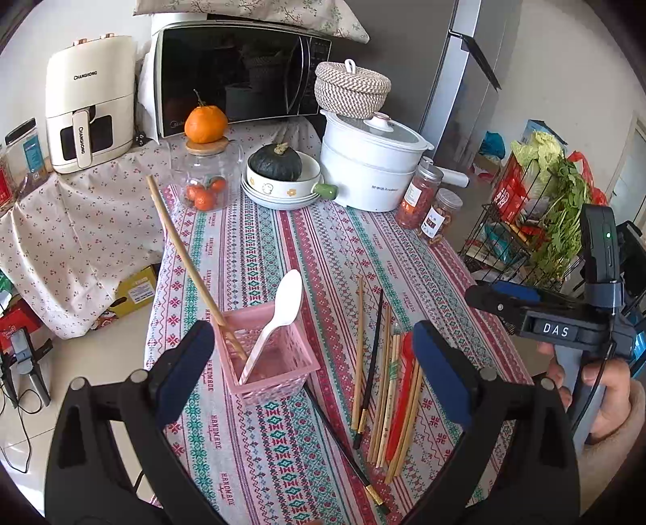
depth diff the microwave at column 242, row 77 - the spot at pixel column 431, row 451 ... 9 inches.
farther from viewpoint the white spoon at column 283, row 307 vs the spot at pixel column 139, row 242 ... The spot at pixel column 139, row 242.
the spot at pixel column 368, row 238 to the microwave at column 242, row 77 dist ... 18 inches.
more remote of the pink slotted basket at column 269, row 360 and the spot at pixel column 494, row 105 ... The spot at pixel column 494, row 105.
